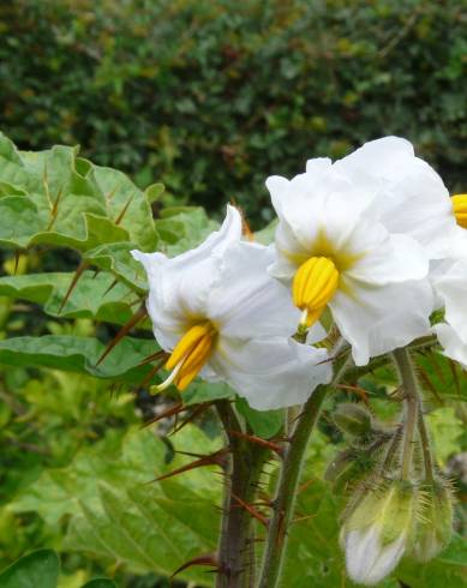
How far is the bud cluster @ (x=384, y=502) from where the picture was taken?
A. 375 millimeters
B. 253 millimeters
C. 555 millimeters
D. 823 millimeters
B. 253 millimeters
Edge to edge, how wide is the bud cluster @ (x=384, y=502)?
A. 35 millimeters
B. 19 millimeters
B. 19 millimeters
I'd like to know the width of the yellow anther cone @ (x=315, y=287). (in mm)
6 millimeters.
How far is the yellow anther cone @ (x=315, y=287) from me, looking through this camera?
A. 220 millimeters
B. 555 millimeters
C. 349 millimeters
A. 220 millimeters
